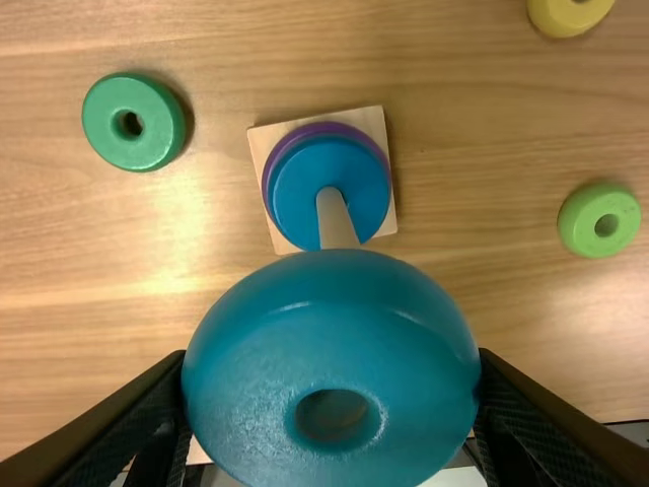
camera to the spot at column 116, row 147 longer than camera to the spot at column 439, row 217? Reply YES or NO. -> NO.
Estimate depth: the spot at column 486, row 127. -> It's 26.3 centimetres away.
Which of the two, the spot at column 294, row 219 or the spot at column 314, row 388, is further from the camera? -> The spot at column 294, row 219 lies farther out.
